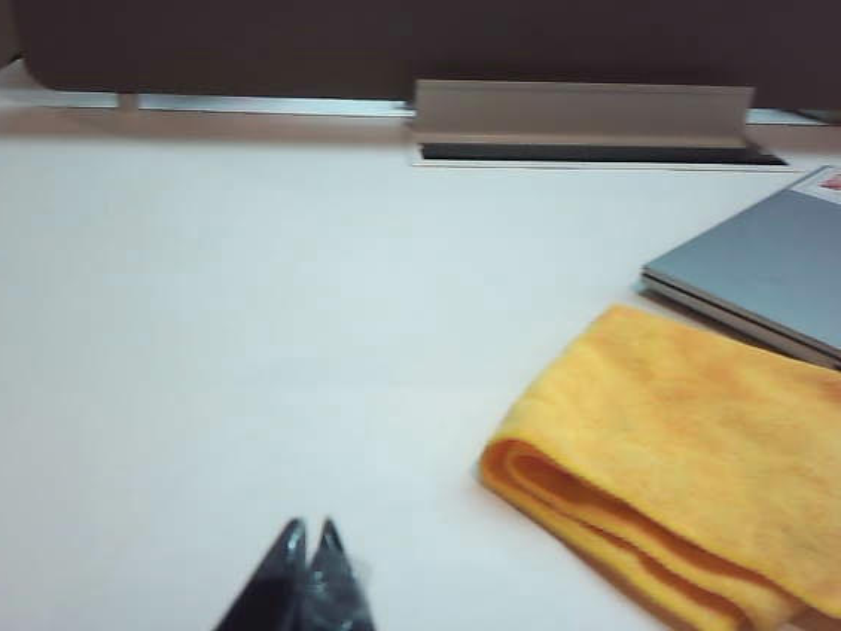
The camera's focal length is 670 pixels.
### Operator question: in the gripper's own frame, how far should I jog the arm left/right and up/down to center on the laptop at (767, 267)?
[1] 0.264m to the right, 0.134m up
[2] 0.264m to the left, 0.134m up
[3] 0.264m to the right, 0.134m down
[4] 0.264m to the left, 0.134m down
3

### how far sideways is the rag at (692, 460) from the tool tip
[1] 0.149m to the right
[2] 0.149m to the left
1

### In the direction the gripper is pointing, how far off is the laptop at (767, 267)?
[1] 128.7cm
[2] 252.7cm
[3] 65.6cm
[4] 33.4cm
4

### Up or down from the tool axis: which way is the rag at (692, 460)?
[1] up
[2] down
2

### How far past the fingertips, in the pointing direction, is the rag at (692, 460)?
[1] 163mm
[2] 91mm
1

